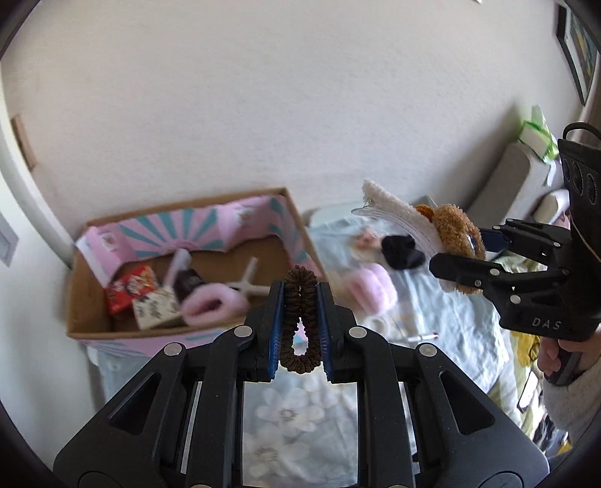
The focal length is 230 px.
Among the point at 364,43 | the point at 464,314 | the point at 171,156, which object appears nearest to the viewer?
the point at 364,43

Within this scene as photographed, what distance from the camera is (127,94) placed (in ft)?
0.515

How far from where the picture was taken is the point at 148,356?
0.695ft

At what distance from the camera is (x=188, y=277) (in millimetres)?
280

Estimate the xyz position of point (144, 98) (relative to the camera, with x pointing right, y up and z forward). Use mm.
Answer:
(-160, 135, 170)

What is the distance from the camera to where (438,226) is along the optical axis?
14.1 centimetres

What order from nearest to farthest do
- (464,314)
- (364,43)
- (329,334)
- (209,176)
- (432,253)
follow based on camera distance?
(329,334), (432,253), (364,43), (209,176), (464,314)

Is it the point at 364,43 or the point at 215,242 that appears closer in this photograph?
the point at 364,43

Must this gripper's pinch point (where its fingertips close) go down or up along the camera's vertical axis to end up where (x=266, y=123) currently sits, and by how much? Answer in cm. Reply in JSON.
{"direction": "up", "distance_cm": 15.7}

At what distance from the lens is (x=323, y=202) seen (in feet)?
1.233

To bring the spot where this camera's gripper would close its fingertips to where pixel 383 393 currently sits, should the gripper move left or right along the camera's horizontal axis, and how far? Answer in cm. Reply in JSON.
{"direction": "right", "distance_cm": 2.2}

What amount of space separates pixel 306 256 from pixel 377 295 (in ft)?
0.377

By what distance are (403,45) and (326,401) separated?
445 millimetres

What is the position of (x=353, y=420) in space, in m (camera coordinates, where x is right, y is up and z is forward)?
(0.065, -0.235, 0.206)

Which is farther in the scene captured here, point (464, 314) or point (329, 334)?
point (464, 314)

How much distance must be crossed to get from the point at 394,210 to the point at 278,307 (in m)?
0.111

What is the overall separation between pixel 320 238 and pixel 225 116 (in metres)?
0.243

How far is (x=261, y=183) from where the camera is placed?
0.310 m

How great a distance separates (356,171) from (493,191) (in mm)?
392

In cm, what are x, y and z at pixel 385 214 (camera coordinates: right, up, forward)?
(6.4, 1.2, 16.5)

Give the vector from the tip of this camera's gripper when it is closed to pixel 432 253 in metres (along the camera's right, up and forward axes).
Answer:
(0.092, 0.018, 0.011)

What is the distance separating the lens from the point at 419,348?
6.3 centimetres

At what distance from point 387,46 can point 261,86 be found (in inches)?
6.17

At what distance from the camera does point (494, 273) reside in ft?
0.333

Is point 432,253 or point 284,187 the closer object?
point 432,253

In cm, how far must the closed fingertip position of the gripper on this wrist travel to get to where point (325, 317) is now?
4.7

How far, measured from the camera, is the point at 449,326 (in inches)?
11.48
